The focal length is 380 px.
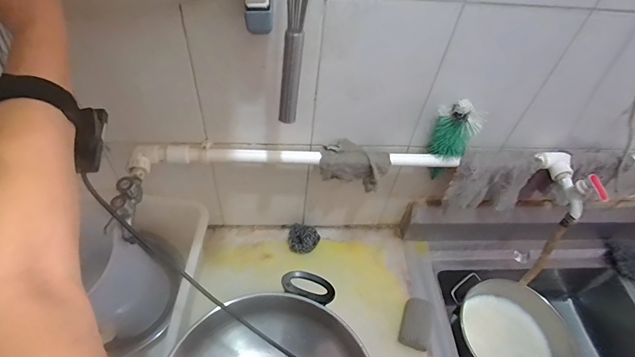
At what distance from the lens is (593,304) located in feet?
3.431

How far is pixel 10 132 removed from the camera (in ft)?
0.960

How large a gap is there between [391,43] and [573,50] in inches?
14.08

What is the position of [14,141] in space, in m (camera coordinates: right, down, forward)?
(-0.231, -0.029, 0.291)

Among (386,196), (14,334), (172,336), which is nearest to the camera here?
(14,334)

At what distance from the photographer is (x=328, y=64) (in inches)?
23.84

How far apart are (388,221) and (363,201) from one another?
0.438ft

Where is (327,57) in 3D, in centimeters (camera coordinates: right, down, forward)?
(1.5, -18.9, 59.6)

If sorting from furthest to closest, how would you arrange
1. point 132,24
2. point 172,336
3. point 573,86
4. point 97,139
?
point 573,86, point 172,336, point 132,24, point 97,139

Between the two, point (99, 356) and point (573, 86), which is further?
point (573, 86)

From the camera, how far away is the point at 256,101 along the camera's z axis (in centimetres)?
65.7

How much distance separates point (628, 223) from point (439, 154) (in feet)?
2.210

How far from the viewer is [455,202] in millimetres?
809

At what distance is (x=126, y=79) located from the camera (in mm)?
612

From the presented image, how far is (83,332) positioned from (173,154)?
473 millimetres

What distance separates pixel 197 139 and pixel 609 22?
70.9 centimetres

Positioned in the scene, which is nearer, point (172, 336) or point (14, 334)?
point (14, 334)

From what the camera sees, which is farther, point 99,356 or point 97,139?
point 97,139

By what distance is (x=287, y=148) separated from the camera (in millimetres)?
748

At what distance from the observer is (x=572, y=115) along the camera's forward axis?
77.2 cm

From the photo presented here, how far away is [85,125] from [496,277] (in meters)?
0.974

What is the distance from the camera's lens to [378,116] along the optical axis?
69.2 cm

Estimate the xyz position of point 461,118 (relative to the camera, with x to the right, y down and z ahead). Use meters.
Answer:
(0.251, -0.104, 0.662)
